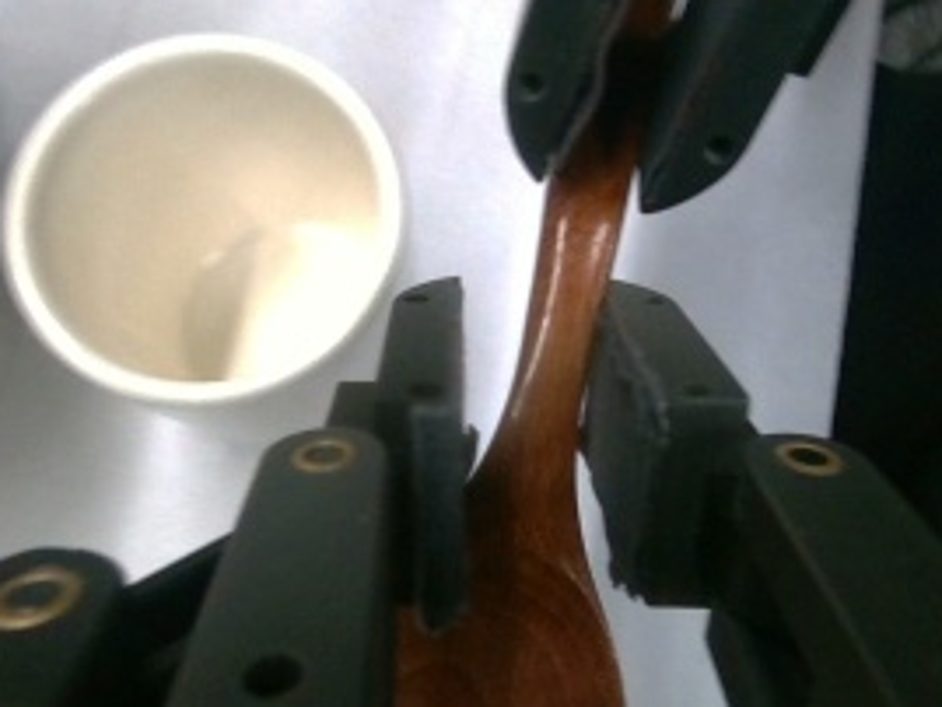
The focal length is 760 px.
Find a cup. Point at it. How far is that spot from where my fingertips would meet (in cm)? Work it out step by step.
Where the fingertips would meet: pixel (506, 384), depth ≈ 10.8 cm
Cup: pixel (201, 215), depth ≈ 16.5 cm
Ahead = object depth - fingertip depth = 16.5 - 10.8 = 5.7 cm
Right of the fingertips ≈ -6.4 cm
Down from the fingertips ≈ -3.9 cm
Straight-line distance = sqrt(ahead^2 + right^2 + down^2) = sqrt(5.7^2 + (-6.4)^2 + (-3.9)^2) = 9.4 cm
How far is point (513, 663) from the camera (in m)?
0.094
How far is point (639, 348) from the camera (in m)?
0.090
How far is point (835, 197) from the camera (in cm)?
19.8
